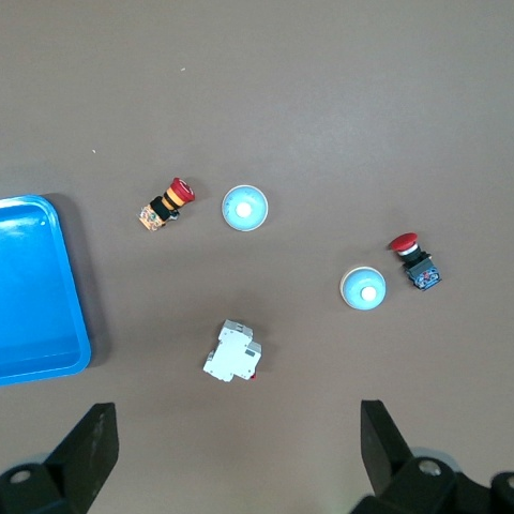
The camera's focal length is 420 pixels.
Q1. Report the distance the white breaker near (236,356) lies ahead of the fingertips along the gripper's heading. Report lengths in inches.
A1. 16.4 inches

Q2. State whether the white breaker near (236,356) appears left or right of the gripper.
A2. left

